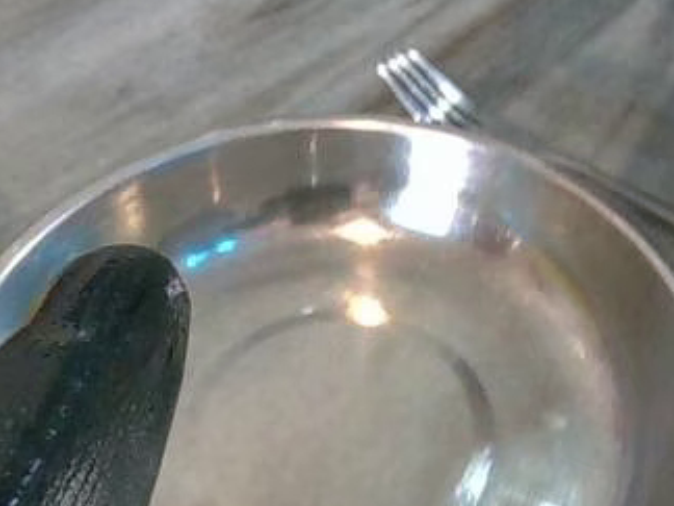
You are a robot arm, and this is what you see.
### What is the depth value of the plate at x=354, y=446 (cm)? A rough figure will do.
19 centimetres

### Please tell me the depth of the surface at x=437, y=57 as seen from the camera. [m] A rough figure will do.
0.31 metres

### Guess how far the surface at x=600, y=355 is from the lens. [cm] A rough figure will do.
19 centimetres

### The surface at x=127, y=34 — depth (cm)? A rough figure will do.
33 centimetres

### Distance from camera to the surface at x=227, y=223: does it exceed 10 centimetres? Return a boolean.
True

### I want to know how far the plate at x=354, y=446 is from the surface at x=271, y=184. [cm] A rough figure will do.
7 centimetres

